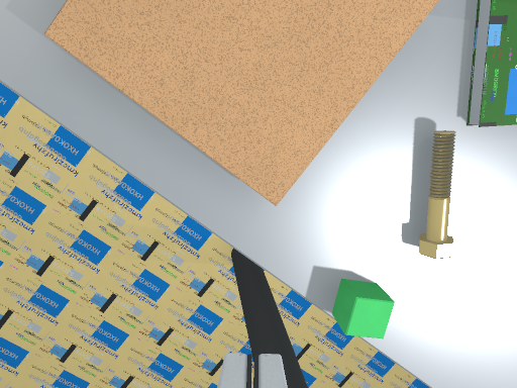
Q: Give the sideways, vertical and forward/back distances from the fingertips to the box seen at (242, 70). (Unit: mm)
A: 11 left, 47 up and 227 forward
Q: Give the sideways, vertical and forward/back distances from the fingertips to point (178, 59). (Unit: mm)
A: 59 left, 56 up and 222 forward
Q: Is the bolt further left than the gripper is?
A: no
Q: If the hand keeps moving straight where it points, how far until the fingertips are level with the block seen at (363, 308), in mm?
A: 193
